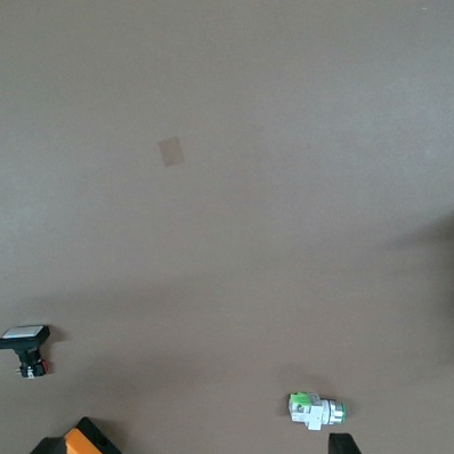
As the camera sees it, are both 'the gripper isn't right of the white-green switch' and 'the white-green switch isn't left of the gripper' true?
Yes.
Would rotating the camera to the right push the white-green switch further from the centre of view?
No.
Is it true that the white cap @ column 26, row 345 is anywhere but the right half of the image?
Yes.
